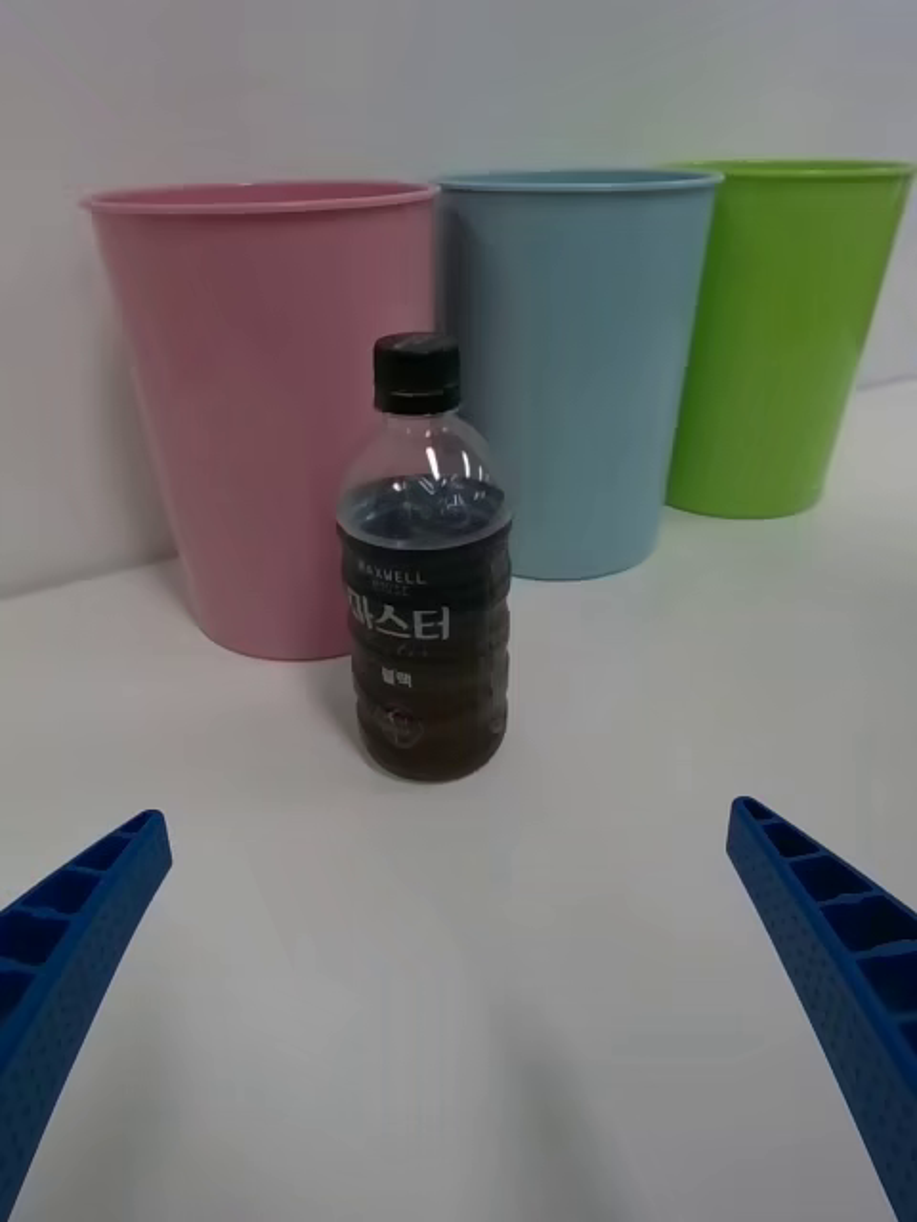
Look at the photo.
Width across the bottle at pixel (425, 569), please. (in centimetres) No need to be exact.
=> 6 cm
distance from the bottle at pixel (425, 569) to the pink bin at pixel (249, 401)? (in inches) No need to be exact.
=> 5 in
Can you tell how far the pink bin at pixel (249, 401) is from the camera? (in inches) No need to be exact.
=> 13 in
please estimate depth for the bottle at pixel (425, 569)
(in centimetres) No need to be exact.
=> 27 cm
